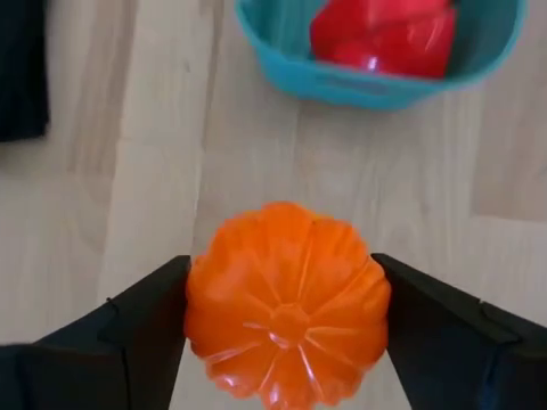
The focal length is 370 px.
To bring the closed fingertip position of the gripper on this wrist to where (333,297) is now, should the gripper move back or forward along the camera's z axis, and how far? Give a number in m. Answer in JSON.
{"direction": "back", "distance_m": 0.027}

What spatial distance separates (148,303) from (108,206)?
0.460 ft

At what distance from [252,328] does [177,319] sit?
0.059 feet

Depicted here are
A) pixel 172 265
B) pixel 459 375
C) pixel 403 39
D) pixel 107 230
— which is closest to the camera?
pixel 459 375

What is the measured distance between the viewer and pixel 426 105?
20.1 cm

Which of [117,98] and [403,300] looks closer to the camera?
[403,300]

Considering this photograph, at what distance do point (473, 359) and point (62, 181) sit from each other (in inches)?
7.89

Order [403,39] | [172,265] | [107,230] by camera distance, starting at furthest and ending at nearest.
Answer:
[107,230], [403,39], [172,265]

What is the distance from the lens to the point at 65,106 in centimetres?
19.5

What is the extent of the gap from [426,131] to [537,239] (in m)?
0.08

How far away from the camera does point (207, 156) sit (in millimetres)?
196

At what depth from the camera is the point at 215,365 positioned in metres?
0.08

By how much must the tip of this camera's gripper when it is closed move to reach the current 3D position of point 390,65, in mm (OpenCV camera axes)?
(46, -77, 47)

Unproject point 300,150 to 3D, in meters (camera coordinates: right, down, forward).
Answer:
(0.014, -0.029, 0.198)

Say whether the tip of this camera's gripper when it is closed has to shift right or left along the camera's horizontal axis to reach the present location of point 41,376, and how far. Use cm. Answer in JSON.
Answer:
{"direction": "left", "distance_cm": 2.6}

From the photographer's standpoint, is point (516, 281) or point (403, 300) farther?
point (516, 281)

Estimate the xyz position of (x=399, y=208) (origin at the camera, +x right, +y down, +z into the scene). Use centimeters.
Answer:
(6.5, 0.2, 19.8)

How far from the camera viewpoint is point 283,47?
0.20 m

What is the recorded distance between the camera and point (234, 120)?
0.648ft

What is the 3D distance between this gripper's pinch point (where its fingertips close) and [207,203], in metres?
0.10

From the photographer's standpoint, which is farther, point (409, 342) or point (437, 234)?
point (437, 234)

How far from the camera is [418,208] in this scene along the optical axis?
0.20m

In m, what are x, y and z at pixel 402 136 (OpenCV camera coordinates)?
(0.067, -0.036, 0.200)

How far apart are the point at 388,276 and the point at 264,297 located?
33 millimetres

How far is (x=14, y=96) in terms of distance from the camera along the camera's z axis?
177 millimetres

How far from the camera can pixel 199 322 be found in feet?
0.27

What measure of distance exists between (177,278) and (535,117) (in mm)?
207
